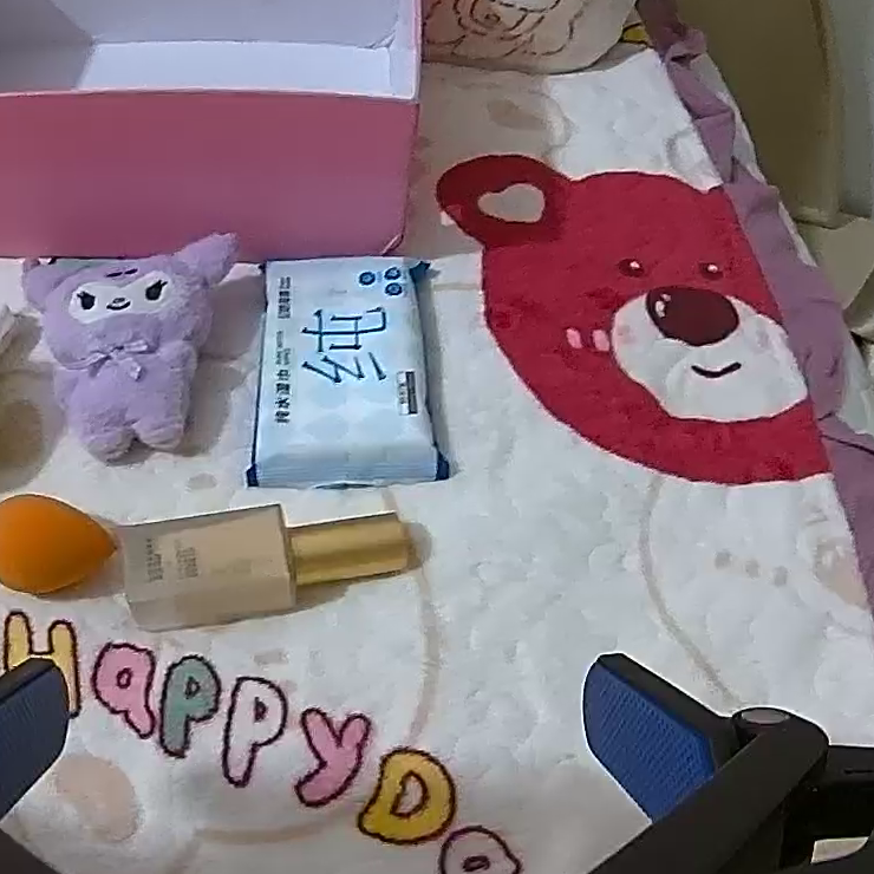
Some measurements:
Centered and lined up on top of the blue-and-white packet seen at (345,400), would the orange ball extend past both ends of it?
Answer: no
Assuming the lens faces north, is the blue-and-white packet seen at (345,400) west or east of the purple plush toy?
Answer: east
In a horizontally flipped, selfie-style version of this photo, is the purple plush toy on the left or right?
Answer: right
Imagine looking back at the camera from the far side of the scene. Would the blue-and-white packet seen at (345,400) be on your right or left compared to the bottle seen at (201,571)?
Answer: left
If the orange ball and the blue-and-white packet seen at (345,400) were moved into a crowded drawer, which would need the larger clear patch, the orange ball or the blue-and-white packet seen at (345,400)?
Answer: the blue-and-white packet
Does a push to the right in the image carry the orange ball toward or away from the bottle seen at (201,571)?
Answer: toward
